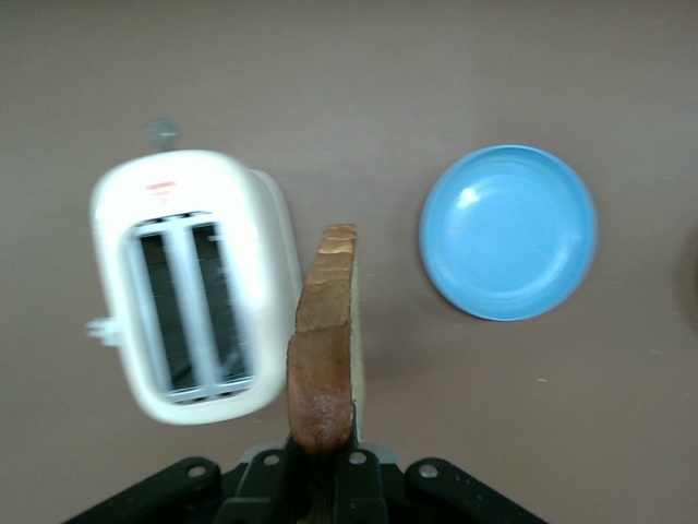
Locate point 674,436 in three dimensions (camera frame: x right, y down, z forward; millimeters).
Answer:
(411, 216, 535)

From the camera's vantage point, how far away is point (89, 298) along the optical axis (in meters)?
0.488

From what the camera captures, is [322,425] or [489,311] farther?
[489,311]

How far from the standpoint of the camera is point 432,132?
487 millimetres

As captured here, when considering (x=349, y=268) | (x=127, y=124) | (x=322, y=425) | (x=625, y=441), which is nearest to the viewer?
(x=322, y=425)

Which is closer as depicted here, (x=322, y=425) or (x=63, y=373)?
(x=322, y=425)

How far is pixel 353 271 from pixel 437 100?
0.371 m

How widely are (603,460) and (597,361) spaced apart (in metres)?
0.130

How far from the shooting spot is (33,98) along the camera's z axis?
1.525 ft

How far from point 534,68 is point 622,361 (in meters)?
0.372

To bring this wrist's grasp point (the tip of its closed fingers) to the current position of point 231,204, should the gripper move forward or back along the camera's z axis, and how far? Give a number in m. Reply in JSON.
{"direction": "forward", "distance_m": 0.164}

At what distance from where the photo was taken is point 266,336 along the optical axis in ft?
1.112

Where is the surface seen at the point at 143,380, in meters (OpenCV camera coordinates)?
(-0.167, 0.091, 0.336)

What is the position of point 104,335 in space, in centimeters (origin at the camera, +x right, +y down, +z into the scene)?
(-27.8, 7.7, 47.0)

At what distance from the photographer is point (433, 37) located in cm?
47.7

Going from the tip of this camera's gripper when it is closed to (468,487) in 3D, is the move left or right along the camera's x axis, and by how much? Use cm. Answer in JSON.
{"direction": "right", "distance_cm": 3.9}

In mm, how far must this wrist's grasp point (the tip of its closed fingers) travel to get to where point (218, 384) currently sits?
207

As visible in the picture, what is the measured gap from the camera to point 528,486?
53.2 centimetres

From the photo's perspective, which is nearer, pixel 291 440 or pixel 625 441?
pixel 291 440

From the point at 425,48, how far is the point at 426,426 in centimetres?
44.6

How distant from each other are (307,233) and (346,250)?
31.0 centimetres

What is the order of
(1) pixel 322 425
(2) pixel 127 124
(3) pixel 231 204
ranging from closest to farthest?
(1) pixel 322 425
(3) pixel 231 204
(2) pixel 127 124

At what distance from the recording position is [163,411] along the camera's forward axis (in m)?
0.338

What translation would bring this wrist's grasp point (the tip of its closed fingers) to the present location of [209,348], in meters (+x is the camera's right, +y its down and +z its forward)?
(-0.105, 0.004, 0.177)

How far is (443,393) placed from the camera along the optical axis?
516 millimetres

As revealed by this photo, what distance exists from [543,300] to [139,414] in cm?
50.0

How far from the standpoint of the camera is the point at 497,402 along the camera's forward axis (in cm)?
52.1
